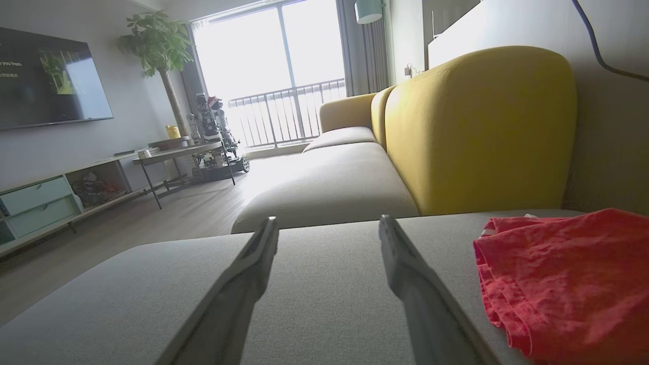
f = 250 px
Query: point (124, 184) vs point (251, 98), which is further away
Result: Point (251, 98).
Query: Can you tell me which is farther away, point (263, 348) or point (104, 53)?
Result: The farther one is point (104, 53).
Query: Pick the farther one: point (343, 179) or point (506, 249).
Result: Point (343, 179) is the more distant one.
Query: Give the 3D distance separating point (506, 249) and point (546, 175). (Unit: millimeters)
Result: Just about 413 mm.
Query: Check whether the distance from the camera to point (546, 175) is below 300 mm. True or false?
Result: false
Query: Estimate the distance that separates point (104, 53) and point (343, 179). (Unit: millimeters)
Result: Estimated: 3323 mm.
Query: how far away is point (251, 98) from point (124, 184)
(Unit: millimeters)
Result: Around 2394 mm.
